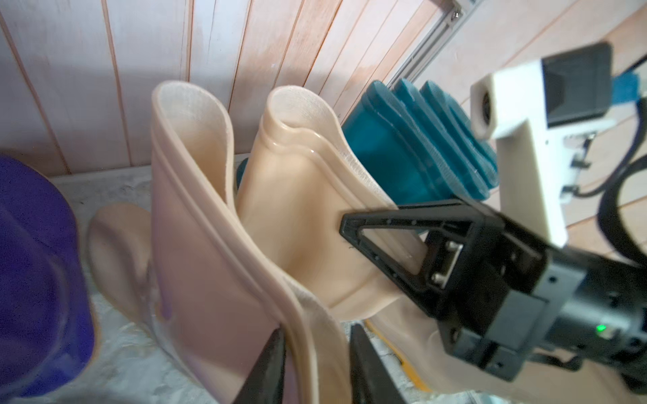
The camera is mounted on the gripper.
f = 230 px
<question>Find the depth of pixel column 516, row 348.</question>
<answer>It's 0.107 metres away.</answer>
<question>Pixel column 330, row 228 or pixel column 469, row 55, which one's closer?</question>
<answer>Looks like pixel column 330, row 228.</answer>
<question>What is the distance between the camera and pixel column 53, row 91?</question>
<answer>0.228 metres or so.</answer>
